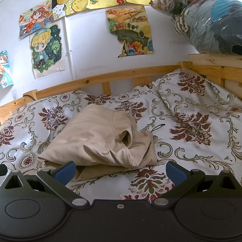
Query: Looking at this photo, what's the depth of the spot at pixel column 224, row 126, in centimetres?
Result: Around 30.3 cm.
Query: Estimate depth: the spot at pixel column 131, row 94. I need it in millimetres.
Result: Around 783 mm.
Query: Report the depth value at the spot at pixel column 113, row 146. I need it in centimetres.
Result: Around 30.3 cm.
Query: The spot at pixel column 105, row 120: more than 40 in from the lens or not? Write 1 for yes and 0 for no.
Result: 0
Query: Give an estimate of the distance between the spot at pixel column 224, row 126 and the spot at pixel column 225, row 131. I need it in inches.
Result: Around 0.5 in.
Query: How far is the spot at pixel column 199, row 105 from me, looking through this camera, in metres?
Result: Around 0.507 m.
